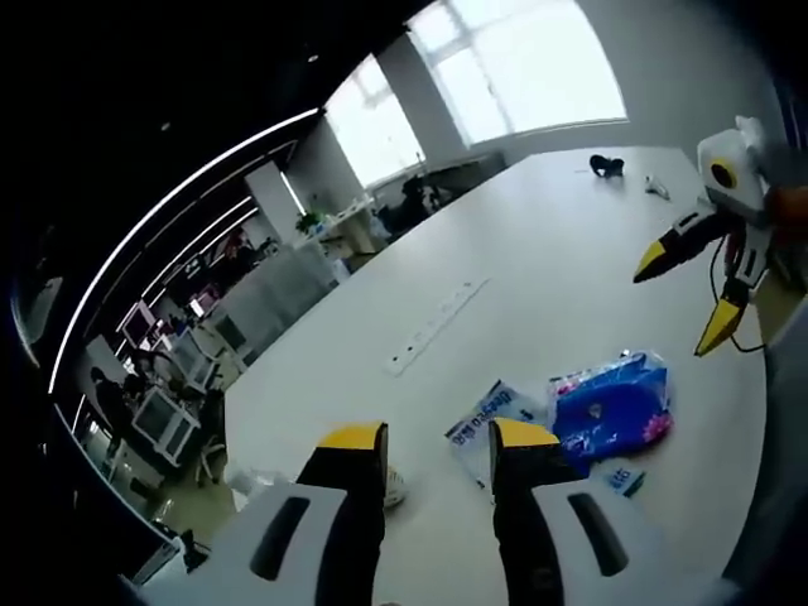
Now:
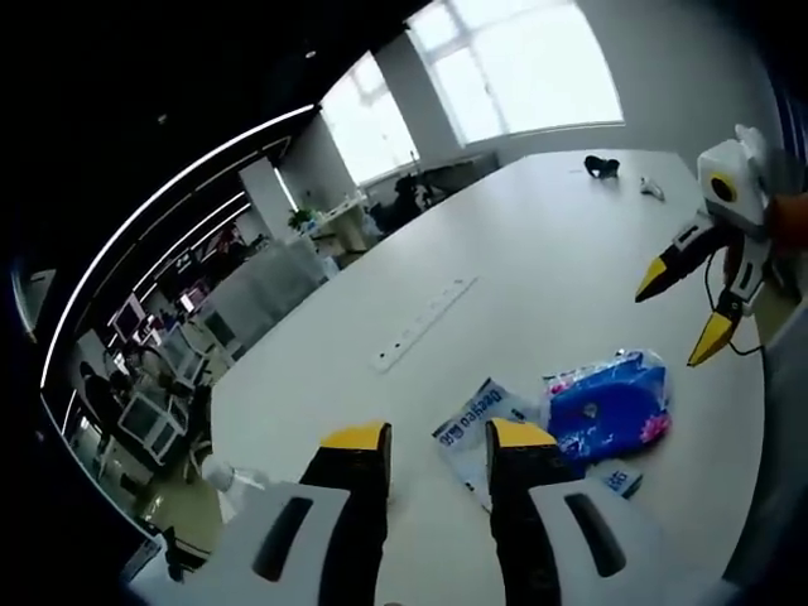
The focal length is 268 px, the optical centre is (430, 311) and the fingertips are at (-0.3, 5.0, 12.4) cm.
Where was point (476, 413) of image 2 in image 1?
[486, 414]
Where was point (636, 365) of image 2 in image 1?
[639, 366]
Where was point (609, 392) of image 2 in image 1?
[613, 392]
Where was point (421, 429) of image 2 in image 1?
[434, 430]
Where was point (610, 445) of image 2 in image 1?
[614, 444]
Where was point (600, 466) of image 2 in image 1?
[604, 464]
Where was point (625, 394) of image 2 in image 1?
[629, 394]
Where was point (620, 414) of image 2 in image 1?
[624, 414]
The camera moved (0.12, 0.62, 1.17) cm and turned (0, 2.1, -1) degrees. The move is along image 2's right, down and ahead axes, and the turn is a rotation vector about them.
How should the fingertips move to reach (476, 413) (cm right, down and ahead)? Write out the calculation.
Same point in image 1: (486, 414)
Lens distortion: small
Without the rotation = (486, 414) rotated by (0, -2.1, 1) degrees = (474, 414)
Parallax in x = 474 - 476 = -2 px, too small to triangulate
Depth by eye ≈ 29.3 cm
Right of the camera ≈ 5.4 cm
Down from the camera ≈ 11.9 cm
From the fingertips = (right, down, depth) - fingertips = (5.4, 11.9, 29.3) - (-0.3, 5.0, 12.4) = (5.7, 6.9, 16.9) cm
Between the fingers? no
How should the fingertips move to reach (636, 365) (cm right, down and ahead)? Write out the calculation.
Same point in image 1: (639, 366)
Lens distortion: too large to triangulate
Depth by eye ≈ 22.0 cm
Right of the camera ≈ 22.1 cm
Down from the camera ≈ 5.8 cm
From the fingertips = (right, down, depth) - fingertips = (22.1, 5.8, 22.0) - (-0.3, 5.0, 12.4) = (22.4, 0.8, 9.6) cm
Between the fingers? no
